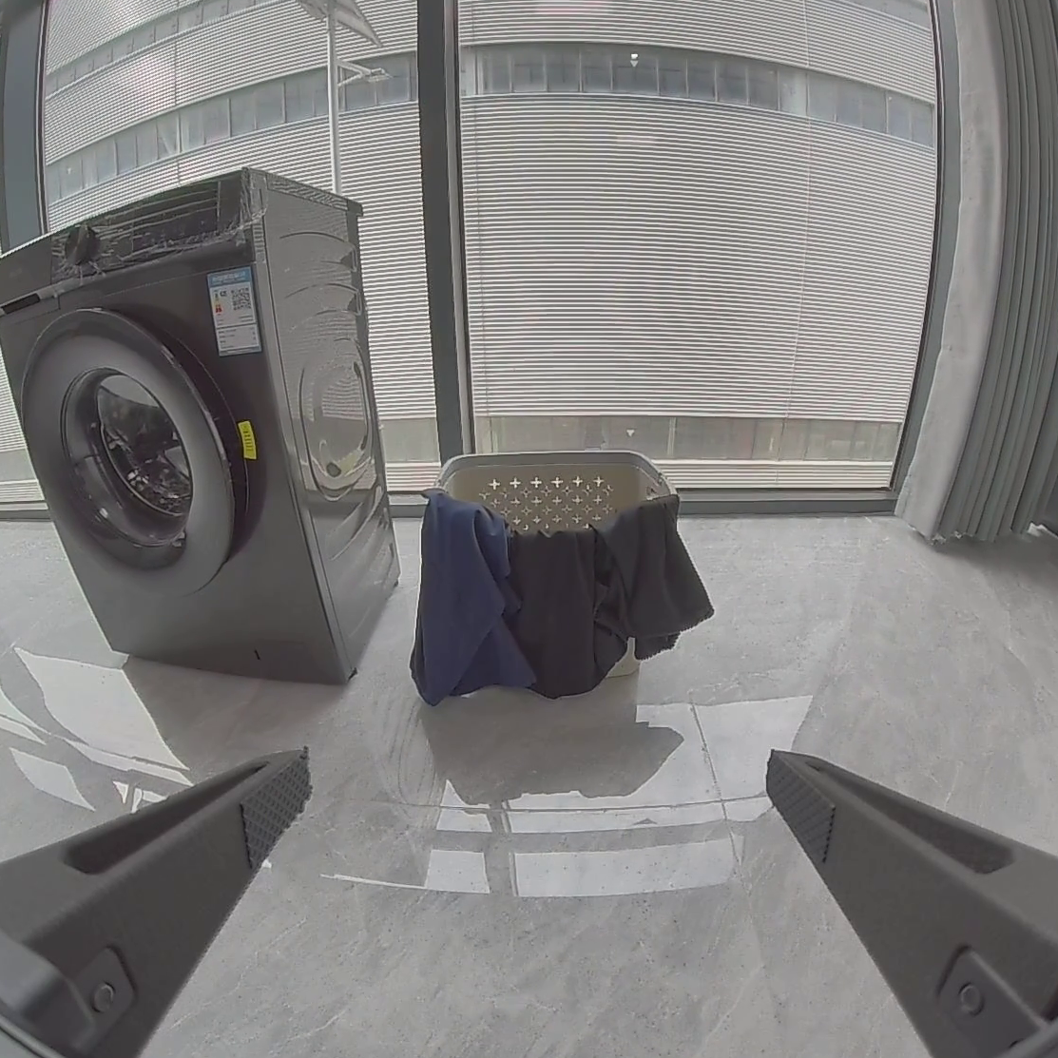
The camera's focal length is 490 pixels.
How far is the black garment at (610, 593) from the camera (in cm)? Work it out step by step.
Actual size ≈ 28.9 cm
Opposite edges: (510, 625), (693, 567)
Size in pixels = √((693 - 510)² + (625 - 567)²) = 192 px
Depth = focal length × actual size / size in pixels = 490 × 28.9 / 192 = 73.8 cm
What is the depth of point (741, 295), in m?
1.263
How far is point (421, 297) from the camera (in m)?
1.263
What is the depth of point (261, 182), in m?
0.518
